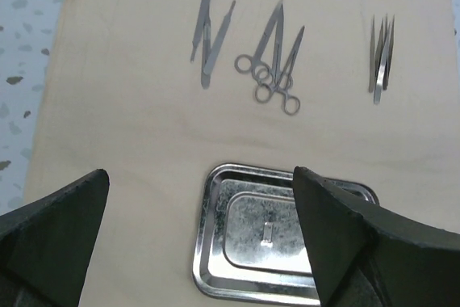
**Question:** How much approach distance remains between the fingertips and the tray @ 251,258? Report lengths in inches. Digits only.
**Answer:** 2.1

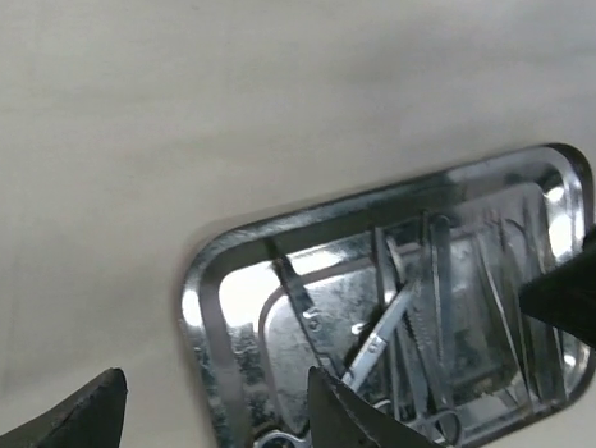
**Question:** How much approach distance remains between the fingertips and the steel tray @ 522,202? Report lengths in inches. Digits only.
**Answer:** 5.6

